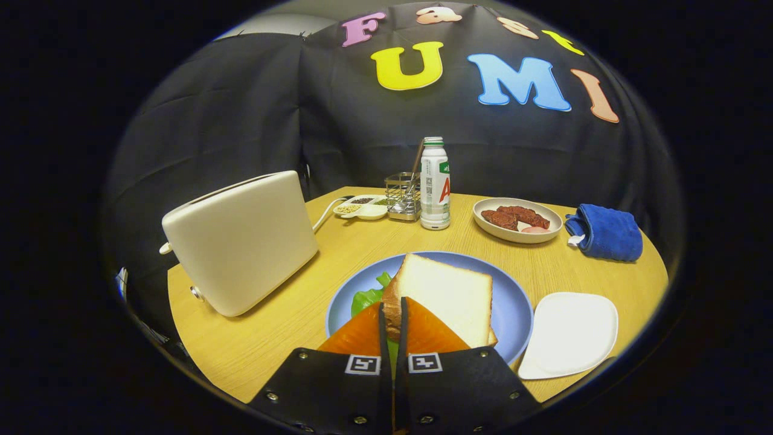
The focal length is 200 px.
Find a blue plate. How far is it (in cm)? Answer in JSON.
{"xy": [511, 306], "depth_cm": 16.4}
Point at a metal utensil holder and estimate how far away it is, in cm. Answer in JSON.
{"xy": [403, 192], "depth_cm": 43.4}
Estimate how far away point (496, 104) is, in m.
0.506
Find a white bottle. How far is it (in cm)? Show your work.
Pixel: (436, 176)
Endpoints: (420, 183), (449, 183)
Size in pixels = 449 − 420 = 29 px
Actual size ≈ 5.4 cm
Depth = focal length × actual size / size in pixels = 200 × 5.4 / 29 = 37.2 cm
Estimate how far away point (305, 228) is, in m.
0.282
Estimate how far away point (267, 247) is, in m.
0.219
